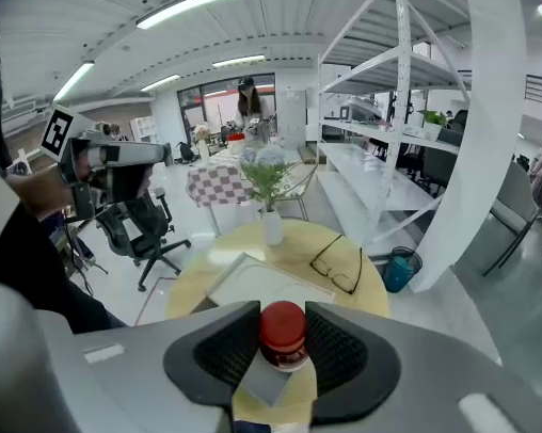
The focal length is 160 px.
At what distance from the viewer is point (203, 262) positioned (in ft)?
1.626

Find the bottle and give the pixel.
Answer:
[282, 341]

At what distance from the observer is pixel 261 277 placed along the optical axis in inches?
13.66

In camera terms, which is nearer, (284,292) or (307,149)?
(284,292)

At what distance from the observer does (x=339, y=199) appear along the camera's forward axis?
1.804 metres

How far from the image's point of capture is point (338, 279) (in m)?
0.391

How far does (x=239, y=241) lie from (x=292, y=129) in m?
5.072

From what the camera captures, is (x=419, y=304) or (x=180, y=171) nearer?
(x=419, y=304)

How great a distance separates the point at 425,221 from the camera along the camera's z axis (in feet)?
3.531

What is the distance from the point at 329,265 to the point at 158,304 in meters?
1.408

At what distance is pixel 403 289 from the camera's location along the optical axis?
0.945 meters

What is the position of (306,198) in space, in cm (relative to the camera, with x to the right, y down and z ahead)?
(50.1, -24.9, 221.4)

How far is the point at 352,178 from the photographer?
1220 mm

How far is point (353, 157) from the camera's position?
1.718 m

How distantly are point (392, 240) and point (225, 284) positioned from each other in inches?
54.20

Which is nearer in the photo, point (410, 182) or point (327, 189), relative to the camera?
point (410, 182)

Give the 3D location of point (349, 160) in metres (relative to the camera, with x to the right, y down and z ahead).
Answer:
(0.867, -0.634, 1.624)

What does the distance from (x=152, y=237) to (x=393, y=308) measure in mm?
1837
